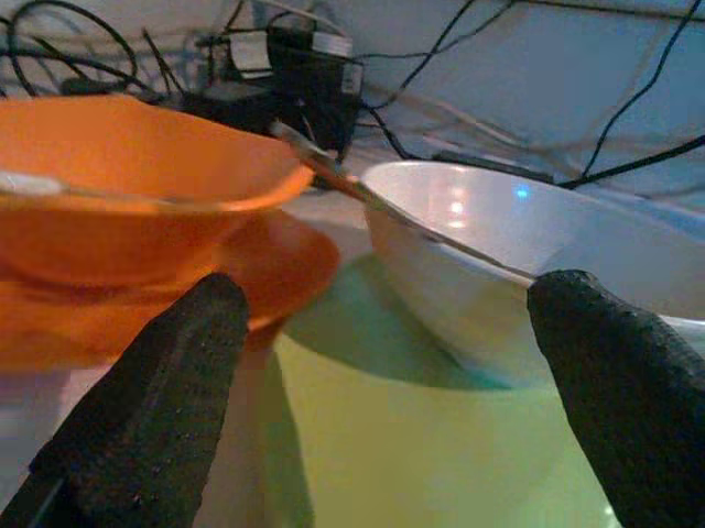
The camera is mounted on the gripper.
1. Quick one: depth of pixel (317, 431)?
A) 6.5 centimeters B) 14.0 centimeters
B
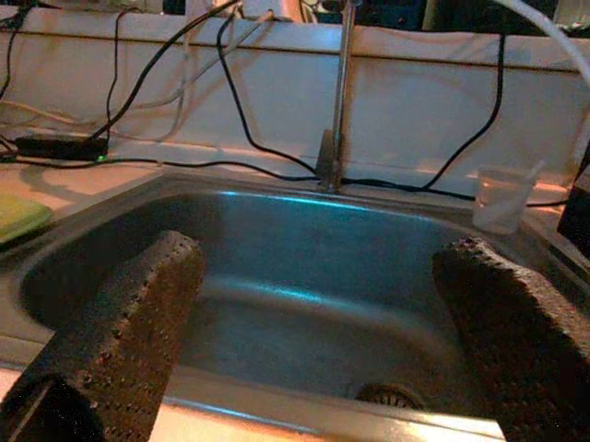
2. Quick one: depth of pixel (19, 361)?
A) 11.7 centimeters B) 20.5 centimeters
B
